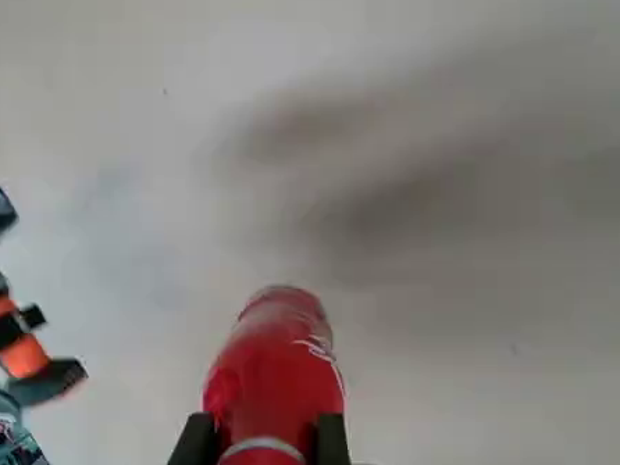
Query: Based on this photo, what's the distance between the bottle @ (270, 376) and pixel (135, 360)?
(A) 156.8 cm
(B) 676.7 cm
(C) 75.5 cm
(D) 325.8 cm
Result: C
Query: Please report how much more distance separates the camera from pixel (253, 258) than from the bottle @ (270, 376).
(A) 45.2 cm
(B) 92.0 cm
Result: A
Query: Estimate how far from the lens pixel (157, 292) is.
(A) 146.6 cm
(B) 74.5 cm
Result: B
Query: How far from the camera would you say pixel (135, 360) is?
(A) 85.5 cm
(B) 148.9 cm
(C) 49.0 cm
Result: A
Query: which is deeper pixel (470, 121) or pixel (267, 190)
(A) pixel (267, 190)
(B) pixel (470, 121)
Result: A
